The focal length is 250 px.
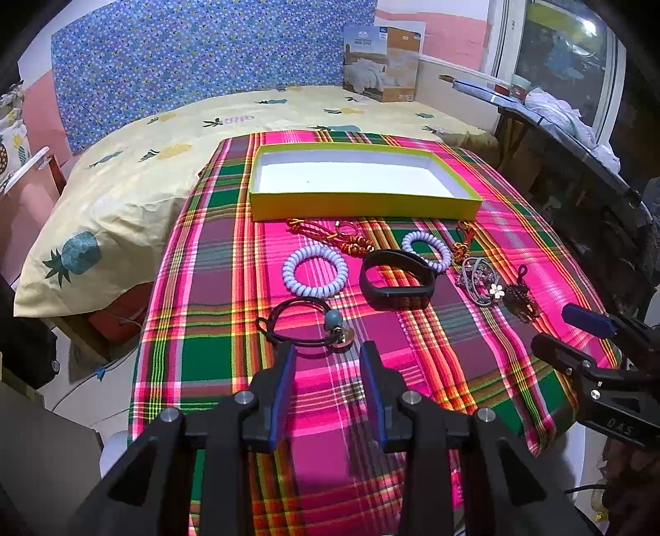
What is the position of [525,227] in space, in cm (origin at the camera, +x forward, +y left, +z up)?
(31.1, -32.3, 9.0)

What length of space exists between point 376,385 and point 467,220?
0.955 feet

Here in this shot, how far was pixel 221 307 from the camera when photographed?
18.4cm

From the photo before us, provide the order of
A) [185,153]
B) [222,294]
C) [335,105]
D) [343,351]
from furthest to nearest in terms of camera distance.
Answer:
[335,105] → [185,153] → [222,294] → [343,351]

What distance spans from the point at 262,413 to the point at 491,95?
85.1 cm

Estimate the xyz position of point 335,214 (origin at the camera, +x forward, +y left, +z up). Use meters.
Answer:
(0.258, -0.009, 0.071)

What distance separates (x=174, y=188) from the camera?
438 millimetres

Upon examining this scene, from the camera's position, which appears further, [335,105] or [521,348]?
[335,105]

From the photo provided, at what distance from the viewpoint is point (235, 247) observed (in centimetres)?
22.5

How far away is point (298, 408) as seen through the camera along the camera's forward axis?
0.14 meters

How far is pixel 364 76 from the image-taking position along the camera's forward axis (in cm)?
116.9

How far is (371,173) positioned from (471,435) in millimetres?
349

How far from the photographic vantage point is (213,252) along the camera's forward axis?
0.720 ft

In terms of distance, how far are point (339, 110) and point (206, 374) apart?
1.11m

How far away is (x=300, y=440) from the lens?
128 millimetres

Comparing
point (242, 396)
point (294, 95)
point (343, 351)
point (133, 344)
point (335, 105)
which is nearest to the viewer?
point (242, 396)

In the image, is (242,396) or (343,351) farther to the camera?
(343,351)

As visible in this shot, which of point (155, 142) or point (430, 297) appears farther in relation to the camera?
point (155, 142)

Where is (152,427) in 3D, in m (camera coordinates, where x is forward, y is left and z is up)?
(0.057, 0.056, -0.046)

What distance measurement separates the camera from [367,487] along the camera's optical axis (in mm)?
111

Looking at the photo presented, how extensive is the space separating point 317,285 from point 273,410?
137 millimetres

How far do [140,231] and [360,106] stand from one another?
1.11 metres

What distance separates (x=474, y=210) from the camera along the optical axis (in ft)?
0.91
